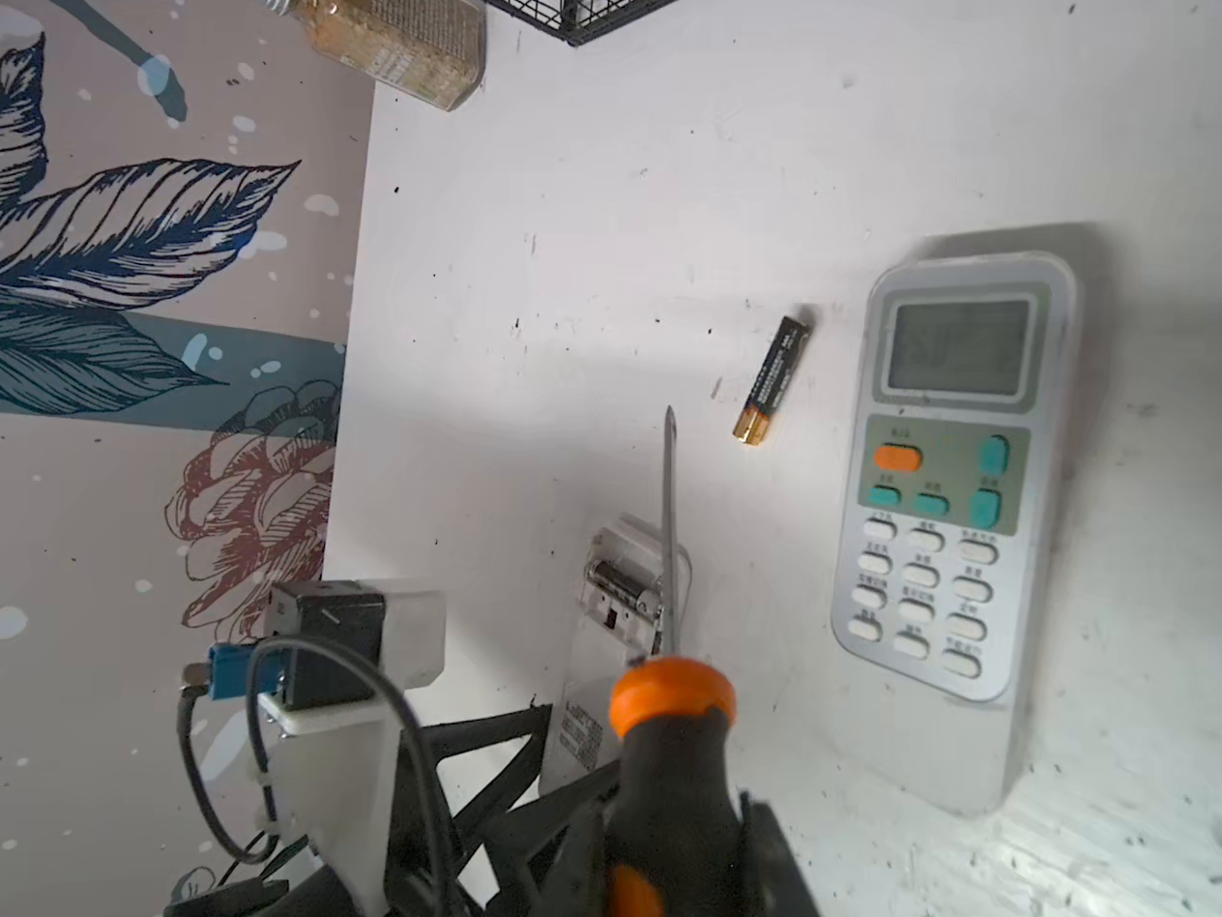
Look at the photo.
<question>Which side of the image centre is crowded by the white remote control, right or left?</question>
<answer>Right</answer>
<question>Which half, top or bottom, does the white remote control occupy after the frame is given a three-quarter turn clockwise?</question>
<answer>Top</answer>
